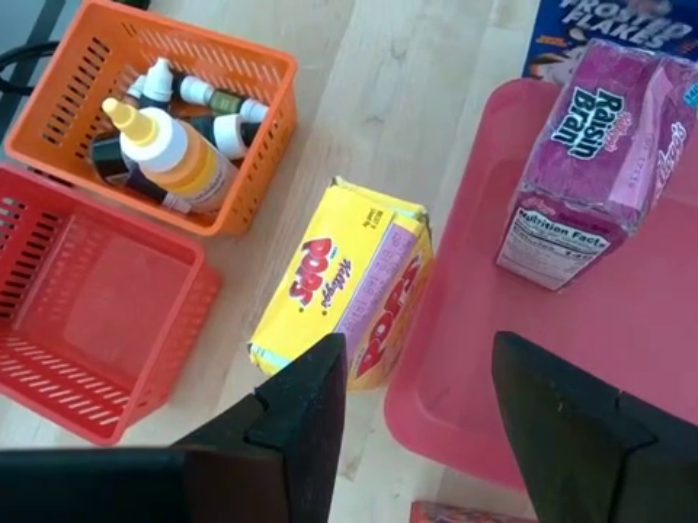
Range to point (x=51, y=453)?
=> Somewhere near 3.8 cm.
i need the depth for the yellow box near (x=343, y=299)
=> Looks like 15.9 cm.
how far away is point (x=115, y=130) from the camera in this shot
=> It's roughly 33.8 cm from the lens.
